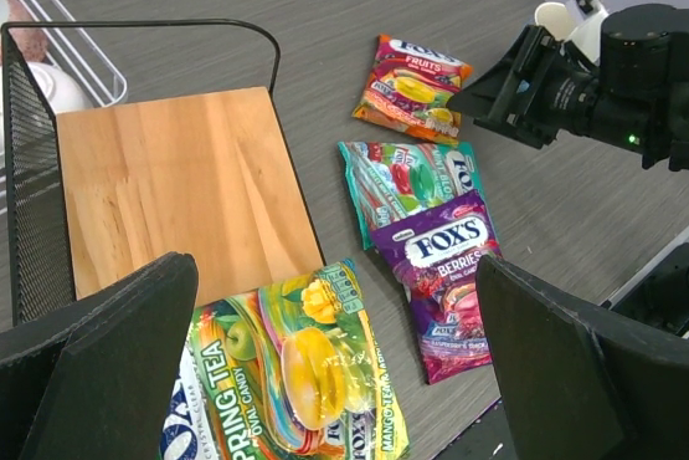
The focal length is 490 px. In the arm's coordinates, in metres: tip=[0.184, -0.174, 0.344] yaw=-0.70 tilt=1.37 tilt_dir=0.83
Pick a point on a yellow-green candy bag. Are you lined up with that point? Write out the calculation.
Yellow-green candy bag: pixel (284, 402)
Spot straight below the gripper: (288, 350)
Error right in the picture ≈ 0.000 m
Error up in the picture ≈ -0.026 m
Picture right, in the arm's axes = (cos(yaw), sin(yaw)) = (cos(-0.70), sin(-0.70)) = (0.765, -0.644)
Picture up, in the arm's axes = (-sin(yaw), cos(yaw)) = (0.644, 0.765)
Move = error right · picture right + error up · picture up = 0.000 · (0.765, -0.644) + (-0.026) · (0.644, 0.765) = (-0.017, -0.020) m
Target = tip + move = (0.184, -0.174) + (-0.017, -0.020) = (0.167, -0.194) m
Distance to move = √((-0.017)² + (-0.020)²) = 0.026 m
Lined up (within 0.02 m)? 0.026 ≥ 0.02, so no
